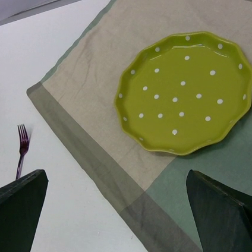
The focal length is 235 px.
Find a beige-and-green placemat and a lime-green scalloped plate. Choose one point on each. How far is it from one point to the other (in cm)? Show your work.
Beige-and-green placemat: at (99, 77), depth ≈ 42.7 cm
Lime-green scalloped plate: at (185, 92), depth ≈ 34.1 cm
Gap across the image ≈ 13.9 cm
Depth gap = 42.7 - 34.1 = 8.6 cm
Distance = √(gap across the image² + depth gap²) = √(13.9² + 8.6²) = 16.3 cm
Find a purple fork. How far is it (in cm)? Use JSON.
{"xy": [21, 148], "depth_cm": 46.7}
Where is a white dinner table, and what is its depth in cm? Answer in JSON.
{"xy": [4, 65], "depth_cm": 58.5}
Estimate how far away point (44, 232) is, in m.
0.387
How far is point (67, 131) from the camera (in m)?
0.420
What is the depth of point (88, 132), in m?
0.400
